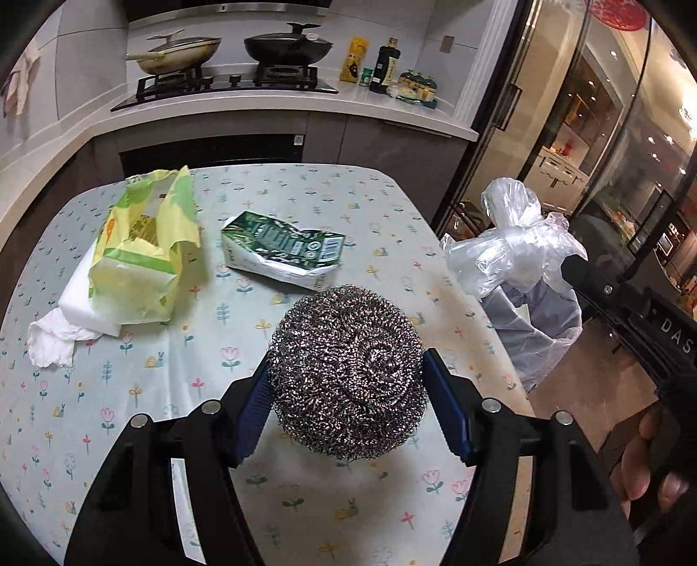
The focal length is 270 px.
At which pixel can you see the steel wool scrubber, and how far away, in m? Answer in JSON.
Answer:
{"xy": [348, 370], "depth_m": 0.099}

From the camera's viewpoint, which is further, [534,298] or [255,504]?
[534,298]

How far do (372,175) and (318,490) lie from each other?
0.47 m

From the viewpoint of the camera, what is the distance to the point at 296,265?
237 mm

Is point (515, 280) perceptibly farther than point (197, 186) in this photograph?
No

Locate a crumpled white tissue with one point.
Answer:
(52, 340)

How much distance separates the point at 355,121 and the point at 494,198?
69.2 cm

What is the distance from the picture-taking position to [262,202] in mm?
348

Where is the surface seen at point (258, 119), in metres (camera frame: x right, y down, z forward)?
(-0.253, -0.456, 0.619)

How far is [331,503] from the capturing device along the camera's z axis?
0.471 feet

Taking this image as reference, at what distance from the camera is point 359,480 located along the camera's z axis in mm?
159

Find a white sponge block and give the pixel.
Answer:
(78, 304)

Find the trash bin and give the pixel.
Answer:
(540, 330)

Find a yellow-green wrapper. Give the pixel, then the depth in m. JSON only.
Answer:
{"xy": [139, 257], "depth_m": 0.152}

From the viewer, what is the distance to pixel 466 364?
243mm

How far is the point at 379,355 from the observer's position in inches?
4.14

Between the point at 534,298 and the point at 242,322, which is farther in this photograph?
the point at 534,298

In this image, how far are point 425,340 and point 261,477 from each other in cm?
19.3

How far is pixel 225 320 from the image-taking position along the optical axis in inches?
8.81

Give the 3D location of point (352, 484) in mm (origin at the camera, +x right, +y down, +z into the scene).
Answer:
(2, 149, 156)

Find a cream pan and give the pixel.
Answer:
(178, 50)

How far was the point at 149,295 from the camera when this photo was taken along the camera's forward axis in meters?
0.17

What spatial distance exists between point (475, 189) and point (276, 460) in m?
1.19
